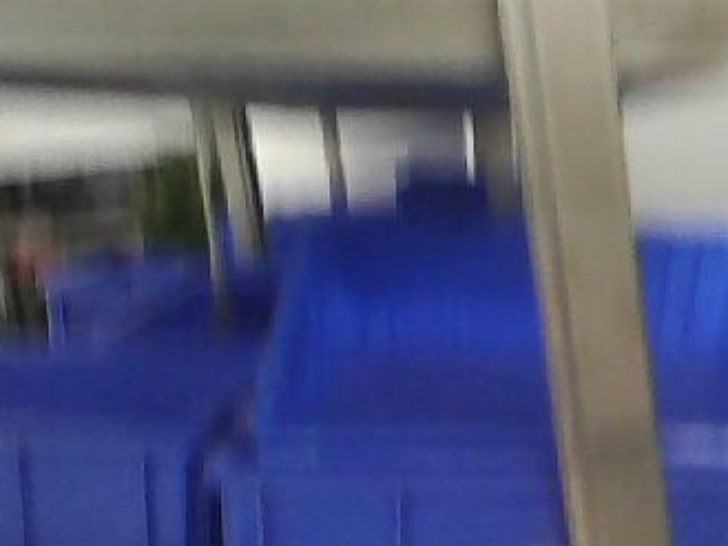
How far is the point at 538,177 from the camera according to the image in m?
0.639

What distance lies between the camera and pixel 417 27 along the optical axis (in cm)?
67.1

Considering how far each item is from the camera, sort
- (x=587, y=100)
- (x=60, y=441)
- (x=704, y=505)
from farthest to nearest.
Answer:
(x=60, y=441)
(x=704, y=505)
(x=587, y=100)

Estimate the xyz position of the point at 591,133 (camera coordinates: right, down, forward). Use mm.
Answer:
(132, -81, 631)

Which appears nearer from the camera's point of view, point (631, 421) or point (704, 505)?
point (631, 421)

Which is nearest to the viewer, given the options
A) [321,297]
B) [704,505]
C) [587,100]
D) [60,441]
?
[587,100]

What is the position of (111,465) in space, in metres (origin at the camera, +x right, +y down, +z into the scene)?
(-0.201, 0.155, 0.895)

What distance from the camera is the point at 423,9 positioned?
0.668 m

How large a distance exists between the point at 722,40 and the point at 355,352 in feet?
2.005

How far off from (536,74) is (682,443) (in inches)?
11.70

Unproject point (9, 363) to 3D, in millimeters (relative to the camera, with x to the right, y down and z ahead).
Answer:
(-367, 96, 1181)

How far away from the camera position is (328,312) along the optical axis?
1.168 m

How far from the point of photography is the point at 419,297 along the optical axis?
48.74 inches

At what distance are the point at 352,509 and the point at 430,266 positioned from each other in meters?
0.482

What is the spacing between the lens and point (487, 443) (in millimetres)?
762

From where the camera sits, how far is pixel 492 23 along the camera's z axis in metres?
0.662

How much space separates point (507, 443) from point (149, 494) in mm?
306

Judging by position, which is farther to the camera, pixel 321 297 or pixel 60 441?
pixel 321 297

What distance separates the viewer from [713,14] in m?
0.677

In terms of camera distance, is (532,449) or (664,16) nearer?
(664,16)

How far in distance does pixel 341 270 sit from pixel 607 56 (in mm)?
604

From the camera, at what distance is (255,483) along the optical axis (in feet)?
2.640

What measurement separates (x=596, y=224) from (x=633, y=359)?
0.084m
